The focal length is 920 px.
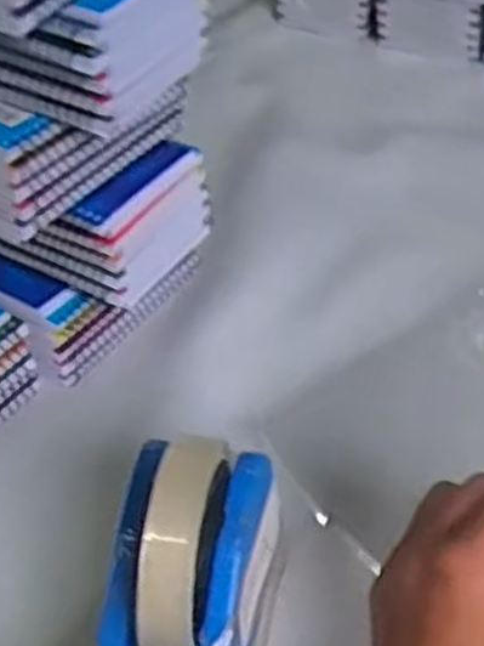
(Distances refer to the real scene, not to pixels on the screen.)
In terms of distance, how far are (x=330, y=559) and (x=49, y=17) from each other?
0.285m

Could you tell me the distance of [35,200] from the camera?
0.452 metres

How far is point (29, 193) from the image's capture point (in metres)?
0.445

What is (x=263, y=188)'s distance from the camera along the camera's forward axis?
0.687 metres

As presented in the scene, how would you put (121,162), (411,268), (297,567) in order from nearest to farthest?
1. (297,567)
2. (121,162)
3. (411,268)

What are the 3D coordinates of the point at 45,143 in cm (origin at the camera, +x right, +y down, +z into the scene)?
(-9.4, -8.6, 43.8)

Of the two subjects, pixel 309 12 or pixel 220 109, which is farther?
pixel 309 12

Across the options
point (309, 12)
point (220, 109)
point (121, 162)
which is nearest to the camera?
point (121, 162)

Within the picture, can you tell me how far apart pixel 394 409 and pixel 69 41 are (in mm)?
269

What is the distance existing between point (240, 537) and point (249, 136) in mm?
435

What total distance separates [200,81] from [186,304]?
11.26 inches

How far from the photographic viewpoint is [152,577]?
0.327 meters

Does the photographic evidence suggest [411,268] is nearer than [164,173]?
No

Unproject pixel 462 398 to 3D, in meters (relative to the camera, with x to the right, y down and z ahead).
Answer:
(0.126, 0.044, 0.534)

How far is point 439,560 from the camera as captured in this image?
343 mm

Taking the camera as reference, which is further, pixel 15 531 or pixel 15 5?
pixel 15 531

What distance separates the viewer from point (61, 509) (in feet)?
1.571

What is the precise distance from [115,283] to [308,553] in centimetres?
17.5

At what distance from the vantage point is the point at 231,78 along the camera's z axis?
2.637ft

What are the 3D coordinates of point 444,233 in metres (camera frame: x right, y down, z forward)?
(0.143, -0.063, 0.662)

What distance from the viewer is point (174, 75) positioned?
470 millimetres

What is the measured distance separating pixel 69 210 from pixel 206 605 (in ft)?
0.720

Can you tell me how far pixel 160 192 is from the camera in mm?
498
